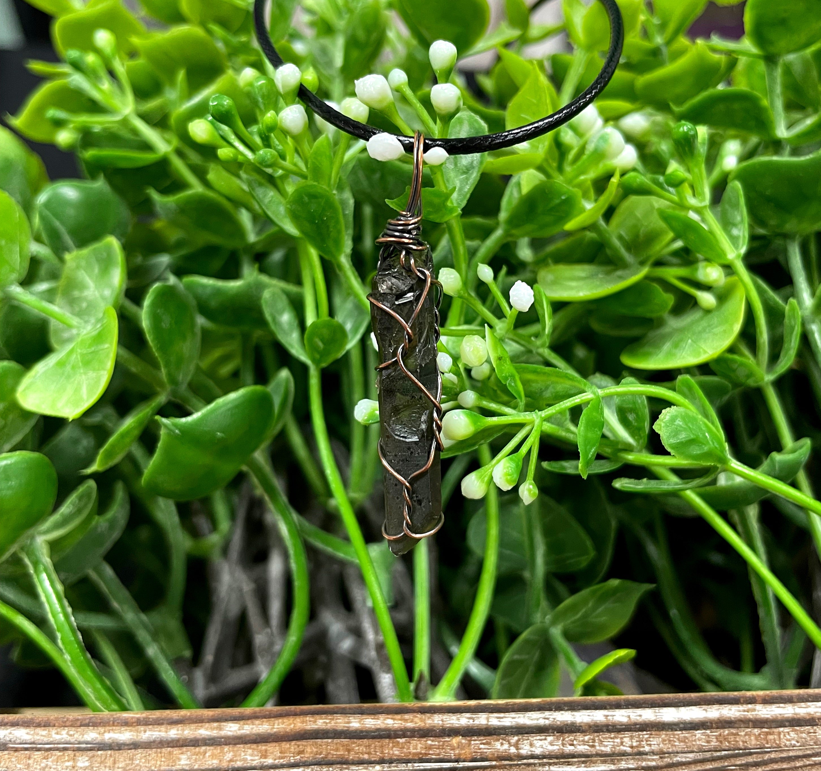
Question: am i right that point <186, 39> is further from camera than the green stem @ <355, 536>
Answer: yes

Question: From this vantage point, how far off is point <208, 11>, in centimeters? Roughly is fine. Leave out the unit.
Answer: 17

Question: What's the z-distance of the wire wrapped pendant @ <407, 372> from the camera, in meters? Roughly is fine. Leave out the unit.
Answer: 0.12

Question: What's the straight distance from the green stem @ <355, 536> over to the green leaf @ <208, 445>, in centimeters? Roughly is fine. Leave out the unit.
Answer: 3

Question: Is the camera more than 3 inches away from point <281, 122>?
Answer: yes

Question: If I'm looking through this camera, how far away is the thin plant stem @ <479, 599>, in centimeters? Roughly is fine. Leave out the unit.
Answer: 14

